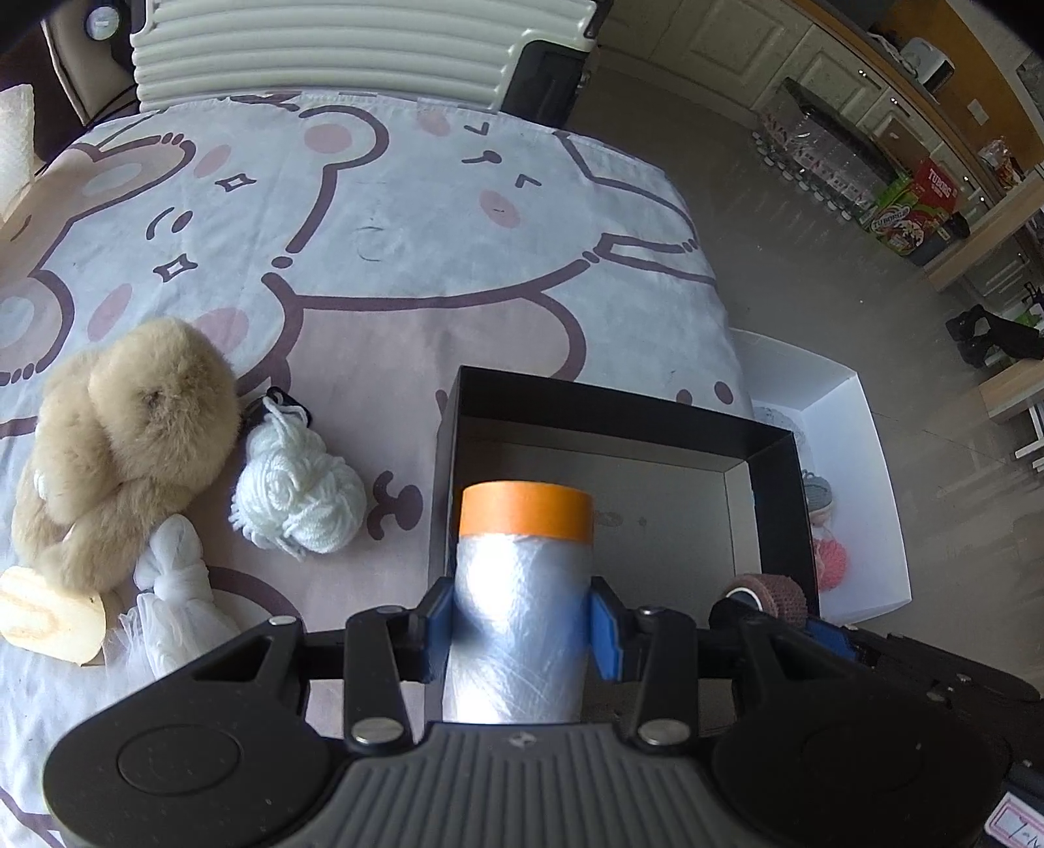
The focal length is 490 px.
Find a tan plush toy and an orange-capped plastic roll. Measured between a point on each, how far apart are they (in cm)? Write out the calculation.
Tan plush toy: at (139, 419), depth ≈ 15.7 cm
Orange-capped plastic roll: at (520, 507), depth ≈ 13.4 cm
Gap in the image plane ≈ 16.3 cm
Depth gap = 15.7 − 13.4 = 2.3 cm
Total distance = √(gap in the image plane² + depth gap²) = √(16.3² + 2.3²) = 16.5 cm
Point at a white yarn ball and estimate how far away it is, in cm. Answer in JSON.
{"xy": [299, 499], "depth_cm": 19.2}
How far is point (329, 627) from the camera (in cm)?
21.7
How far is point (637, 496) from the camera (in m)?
0.29
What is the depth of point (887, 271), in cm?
105.6
